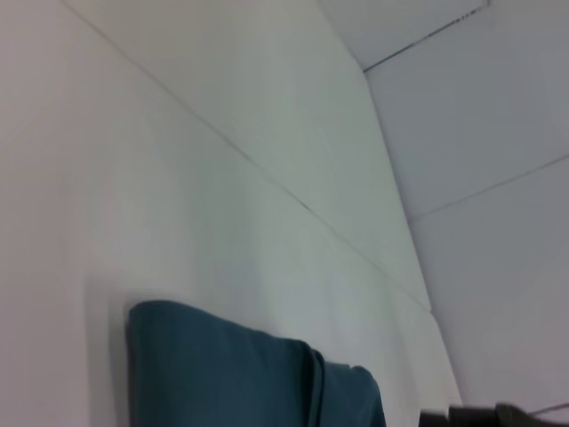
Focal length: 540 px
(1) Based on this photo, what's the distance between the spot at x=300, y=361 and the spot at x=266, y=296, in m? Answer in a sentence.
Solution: The distance separating the spot at x=300, y=361 and the spot at x=266, y=296 is roughly 0.055 m.
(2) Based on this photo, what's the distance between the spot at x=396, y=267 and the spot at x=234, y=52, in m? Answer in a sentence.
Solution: The distance separating the spot at x=396, y=267 and the spot at x=234, y=52 is roughly 0.428 m.
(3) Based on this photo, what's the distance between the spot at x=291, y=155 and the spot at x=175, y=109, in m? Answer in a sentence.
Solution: The distance separating the spot at x=291, y=155 and the spot at x=175, y=109 is roughly 0.210 m.
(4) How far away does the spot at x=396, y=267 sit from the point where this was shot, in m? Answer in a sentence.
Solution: Measured from the camera, the spot at x=396, y=267 is 0.828 m away.
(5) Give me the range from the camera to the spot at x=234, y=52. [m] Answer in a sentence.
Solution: In camera coordinates, the spot at x=234, y=52 has a depth of 0.564 m.
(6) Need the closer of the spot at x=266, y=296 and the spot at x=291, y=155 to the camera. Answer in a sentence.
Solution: The nearer to the camera, of the spot at x=266, y=296 and the spot at x=291, y=155, is the spot at x=266, y=296.
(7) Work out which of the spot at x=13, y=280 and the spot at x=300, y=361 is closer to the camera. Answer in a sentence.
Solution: Between the spot at x=300, y=361 and the spot at x=13, y=280, the nearer to the camera turns out to be the spot at x=13, y=280.
